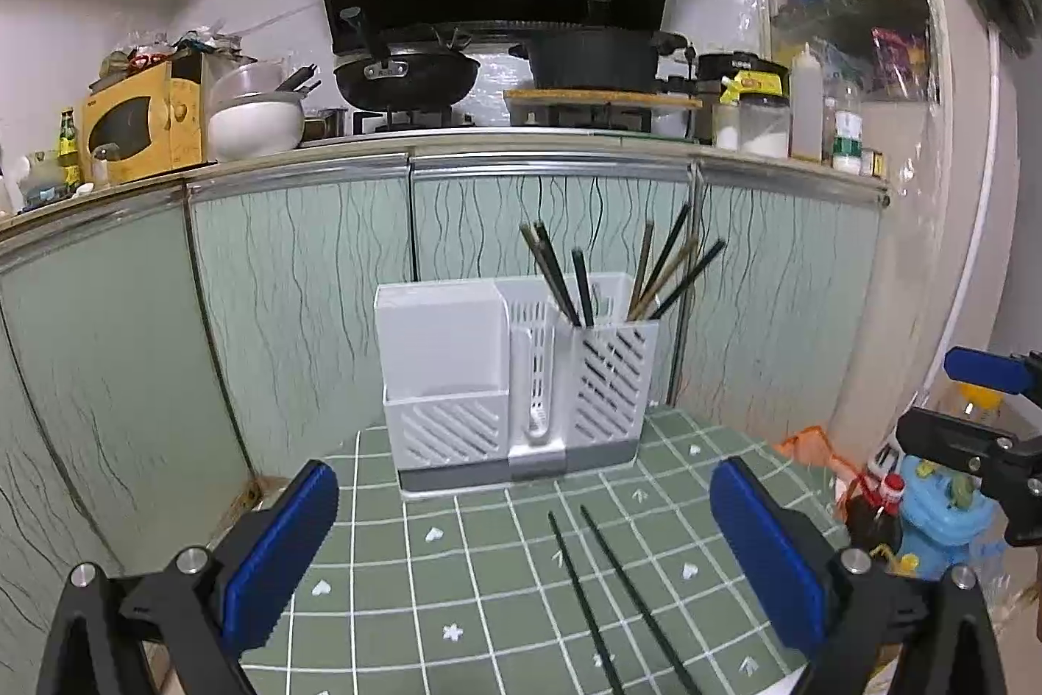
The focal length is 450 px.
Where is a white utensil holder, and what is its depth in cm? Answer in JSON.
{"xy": [494, 389], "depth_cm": 37.8}
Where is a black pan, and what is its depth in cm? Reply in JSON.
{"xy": [425, 74], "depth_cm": 76.7}
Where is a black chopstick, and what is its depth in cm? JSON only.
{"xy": [593, 626], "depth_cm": 27.7}
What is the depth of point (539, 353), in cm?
37.2
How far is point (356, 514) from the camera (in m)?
0.38
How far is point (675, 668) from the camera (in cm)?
24.0
